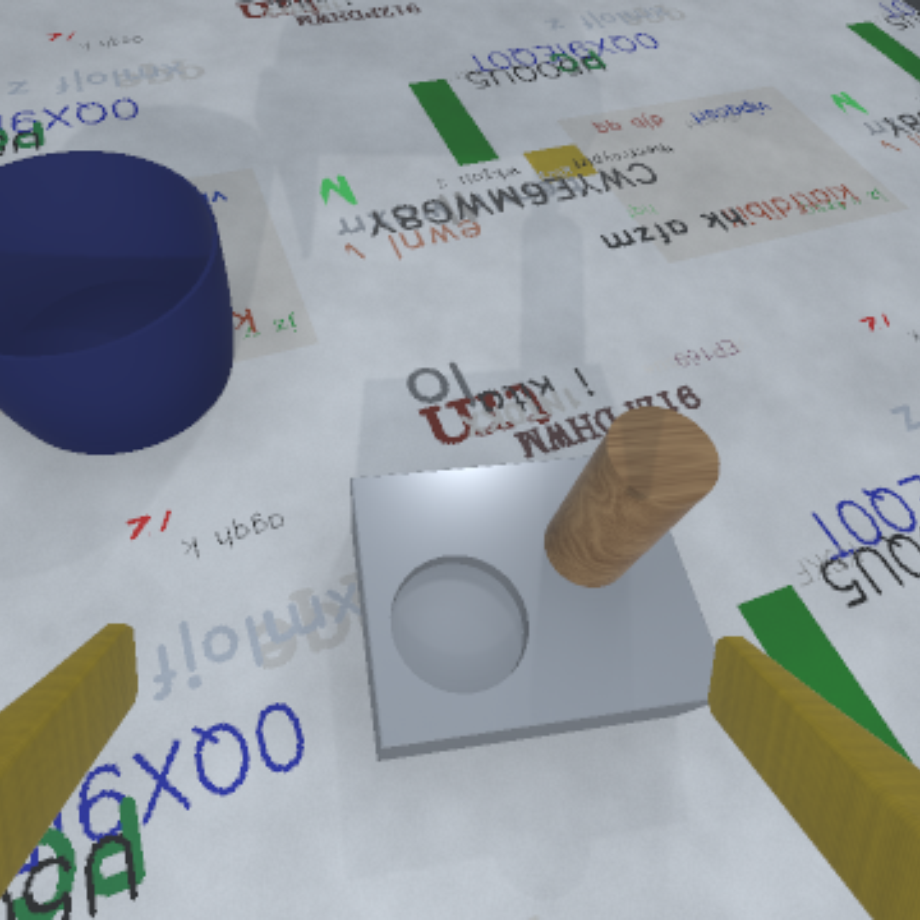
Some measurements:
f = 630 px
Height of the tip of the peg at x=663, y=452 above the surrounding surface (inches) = 2
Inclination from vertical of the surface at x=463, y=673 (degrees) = 90
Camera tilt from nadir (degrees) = 32
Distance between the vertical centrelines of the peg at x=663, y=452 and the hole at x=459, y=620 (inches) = 2
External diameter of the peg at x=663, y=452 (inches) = 1
